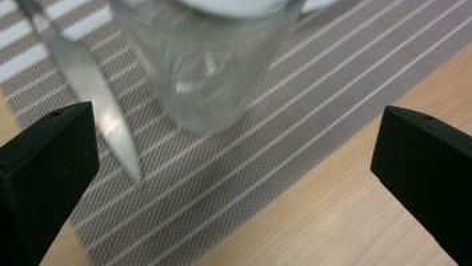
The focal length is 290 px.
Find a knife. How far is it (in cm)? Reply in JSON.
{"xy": [79, 71], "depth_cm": 17.8}
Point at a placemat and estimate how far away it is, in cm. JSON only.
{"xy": [324, 66], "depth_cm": 18.2}
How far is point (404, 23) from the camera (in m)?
0.191
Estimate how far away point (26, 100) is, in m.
0.174
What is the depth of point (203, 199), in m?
0.158
